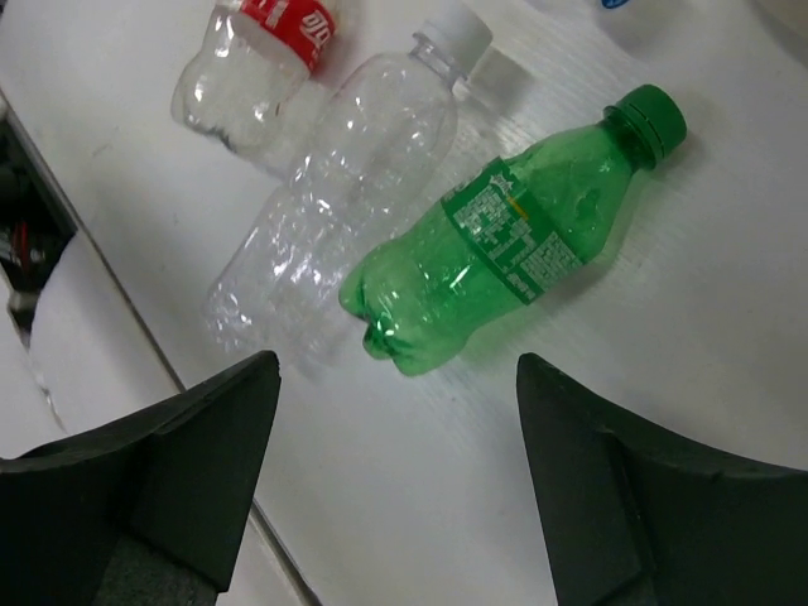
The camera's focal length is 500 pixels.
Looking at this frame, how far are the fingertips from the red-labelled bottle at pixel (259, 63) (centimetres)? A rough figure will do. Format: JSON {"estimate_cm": 21}
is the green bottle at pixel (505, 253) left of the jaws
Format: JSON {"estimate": false}
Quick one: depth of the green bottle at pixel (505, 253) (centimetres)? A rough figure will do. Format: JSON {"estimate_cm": 19}
